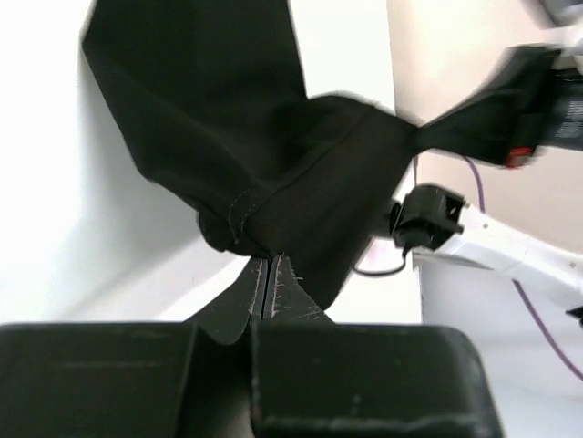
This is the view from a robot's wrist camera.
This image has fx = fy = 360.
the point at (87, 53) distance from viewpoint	22.1 cm
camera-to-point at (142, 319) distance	27.6 cm
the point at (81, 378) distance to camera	3.2 cm
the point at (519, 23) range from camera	58.4 cm
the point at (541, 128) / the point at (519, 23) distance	41.4 cm
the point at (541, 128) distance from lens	30.0 cm
